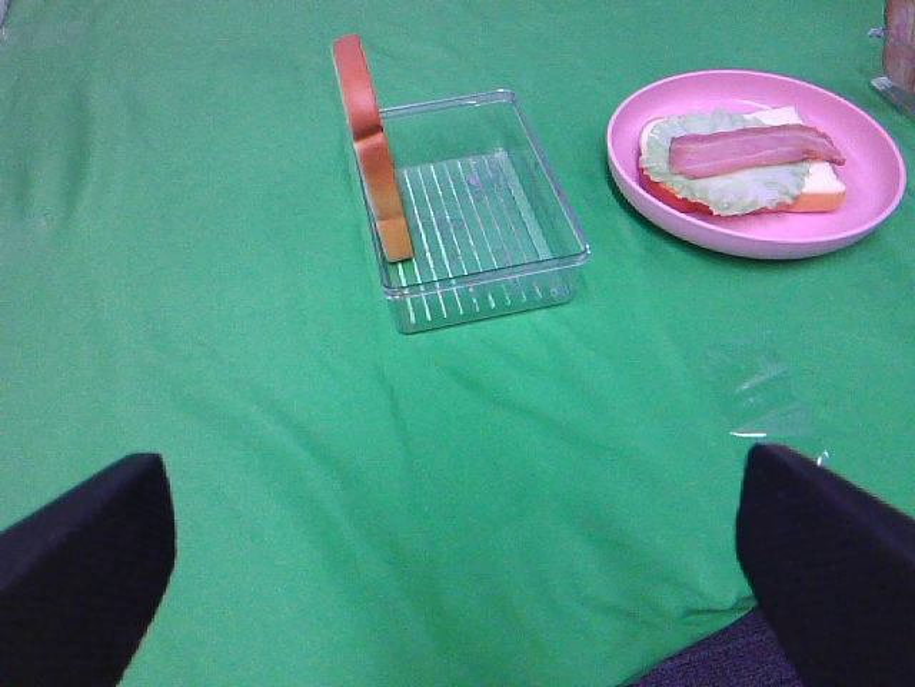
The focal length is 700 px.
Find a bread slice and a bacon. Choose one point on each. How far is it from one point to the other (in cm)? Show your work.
Bread slice: pixel (824, 189), depth ≈ 49.9 cm
Bacon: pixel (701, 156), depth ≈ 51.6 cm
Offset across the image ≈ 8.4 cm
Depth offset = 51.6 − 49.9 = 1.7 cm
Distance = √(offset across the image² + depth offset²) = √(8.4² + 1.7²) = 8.6 cm
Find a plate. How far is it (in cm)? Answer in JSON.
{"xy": [872, 172], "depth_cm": 53.0}
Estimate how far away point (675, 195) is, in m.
0.506
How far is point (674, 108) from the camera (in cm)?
59.3
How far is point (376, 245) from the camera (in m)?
0.474
